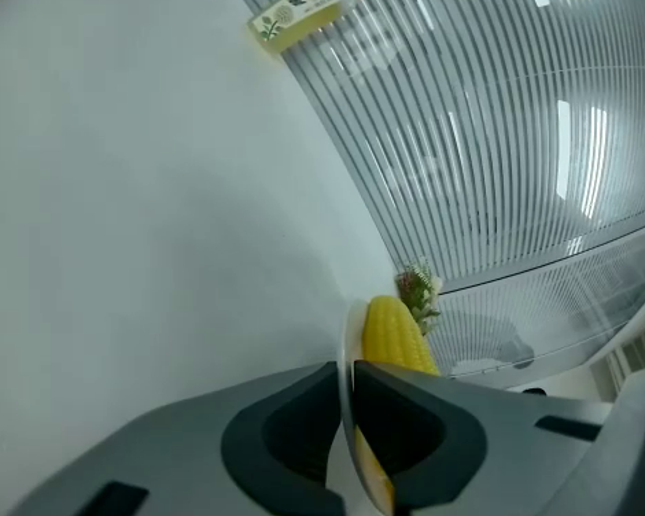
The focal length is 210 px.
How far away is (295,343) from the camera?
0.439 feet

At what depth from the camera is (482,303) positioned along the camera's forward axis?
0.60 meters

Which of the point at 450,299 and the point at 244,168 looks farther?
the point at 450,299

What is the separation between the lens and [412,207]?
438 millimetres

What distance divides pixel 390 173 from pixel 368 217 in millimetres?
103

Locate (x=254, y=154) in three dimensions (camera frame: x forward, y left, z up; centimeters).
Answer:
(15.4, 5.5, 8.2)

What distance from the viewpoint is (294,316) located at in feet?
0.47

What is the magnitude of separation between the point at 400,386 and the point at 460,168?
44.9 cm

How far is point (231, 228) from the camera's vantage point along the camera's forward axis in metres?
0.12

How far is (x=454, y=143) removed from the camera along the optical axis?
324mm

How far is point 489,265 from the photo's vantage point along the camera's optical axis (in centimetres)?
50.7

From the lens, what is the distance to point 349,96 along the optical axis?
311 millimetres

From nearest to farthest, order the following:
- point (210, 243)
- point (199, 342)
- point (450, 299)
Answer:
point (199, 342) → point (210, 243) → point (450, 299)

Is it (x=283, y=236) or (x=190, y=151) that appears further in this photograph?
(x=283, y=236)

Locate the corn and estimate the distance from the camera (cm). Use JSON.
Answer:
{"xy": [394, 335], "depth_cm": 12.9}

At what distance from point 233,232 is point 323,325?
10.2cm

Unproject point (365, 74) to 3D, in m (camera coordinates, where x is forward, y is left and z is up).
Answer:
(0.281, -0.064, 0.312)

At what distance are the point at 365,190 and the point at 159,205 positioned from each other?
407mm
